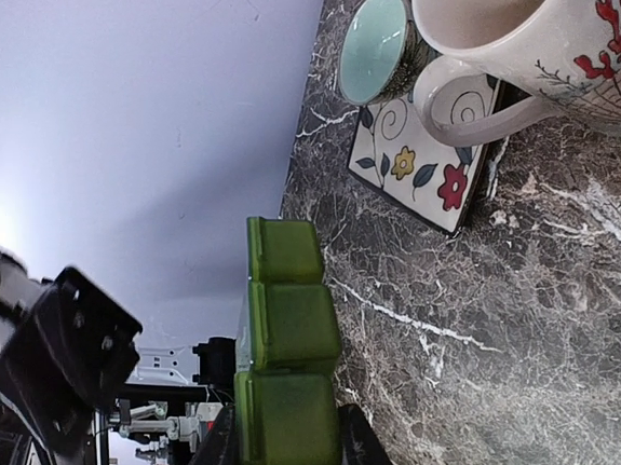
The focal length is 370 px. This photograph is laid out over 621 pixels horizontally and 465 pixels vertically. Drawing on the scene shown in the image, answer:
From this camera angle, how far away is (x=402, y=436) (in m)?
0.32

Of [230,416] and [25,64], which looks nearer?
[230,416]

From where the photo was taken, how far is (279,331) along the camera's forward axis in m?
0.10

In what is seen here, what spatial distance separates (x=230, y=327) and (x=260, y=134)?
43.8 cm

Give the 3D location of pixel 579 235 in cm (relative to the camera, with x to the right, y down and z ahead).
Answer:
(17.0, 0.2, 19.1)

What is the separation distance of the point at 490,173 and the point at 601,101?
0.14 metres

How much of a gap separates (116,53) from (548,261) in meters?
0.72

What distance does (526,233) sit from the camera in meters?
0.23

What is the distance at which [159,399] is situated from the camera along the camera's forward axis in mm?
787

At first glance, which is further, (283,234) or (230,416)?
(283,234)

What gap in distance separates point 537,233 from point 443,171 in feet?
0.35

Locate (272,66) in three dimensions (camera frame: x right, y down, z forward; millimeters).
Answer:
(-71, -325, 670)

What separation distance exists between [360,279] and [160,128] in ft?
1.55

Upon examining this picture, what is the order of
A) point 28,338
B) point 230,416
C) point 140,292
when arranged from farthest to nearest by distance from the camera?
1. point 140,292
2. point 28,338
3. point 230,416

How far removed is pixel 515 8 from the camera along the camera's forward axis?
0.507ft

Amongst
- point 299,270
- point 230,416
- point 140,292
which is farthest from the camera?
point 140,292

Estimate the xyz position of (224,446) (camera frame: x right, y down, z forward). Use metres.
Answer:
(-0.019, 0.048, 0.071)

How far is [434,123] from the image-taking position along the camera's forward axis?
17.2 centimetres

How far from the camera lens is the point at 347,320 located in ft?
1.46

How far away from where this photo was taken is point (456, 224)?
10.81 inches

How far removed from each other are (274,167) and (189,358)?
1.319 ft

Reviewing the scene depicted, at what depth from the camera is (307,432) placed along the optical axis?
76 millimetres
